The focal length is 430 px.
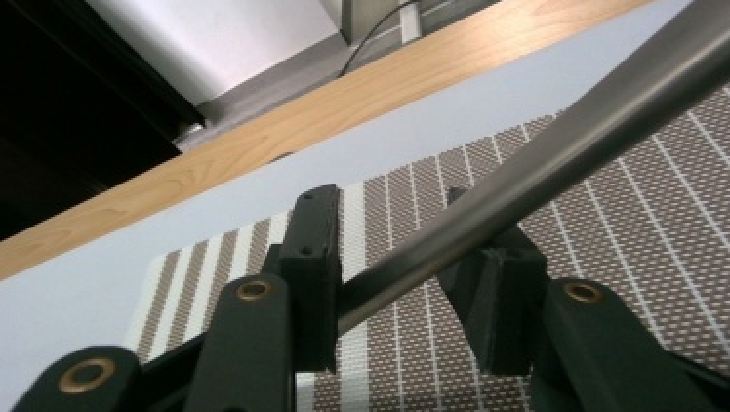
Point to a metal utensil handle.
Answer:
(568, 129)

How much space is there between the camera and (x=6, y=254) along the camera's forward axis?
0.457m

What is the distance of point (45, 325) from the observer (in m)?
0.285

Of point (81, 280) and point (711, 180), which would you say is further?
point (81, 280)

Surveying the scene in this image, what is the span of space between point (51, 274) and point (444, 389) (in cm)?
33.1

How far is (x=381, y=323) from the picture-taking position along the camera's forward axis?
159 mm

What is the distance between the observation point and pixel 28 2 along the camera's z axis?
1.327 m

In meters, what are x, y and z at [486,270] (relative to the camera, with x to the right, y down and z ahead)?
(0.022, 0.012, 0.078)

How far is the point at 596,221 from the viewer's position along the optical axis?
0.466ft

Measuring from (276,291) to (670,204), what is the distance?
128 mm

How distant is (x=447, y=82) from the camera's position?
0.251 meters

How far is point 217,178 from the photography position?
0.322m

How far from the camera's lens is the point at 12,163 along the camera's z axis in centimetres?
131.8

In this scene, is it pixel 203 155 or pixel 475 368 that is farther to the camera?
pixel 203 155

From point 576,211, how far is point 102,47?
183.7cm

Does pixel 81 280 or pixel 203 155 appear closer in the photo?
pixel 81 280

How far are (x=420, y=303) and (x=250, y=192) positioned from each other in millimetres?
138

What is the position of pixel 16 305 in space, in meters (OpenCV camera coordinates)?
(-0.273, 0.078, 0.325)
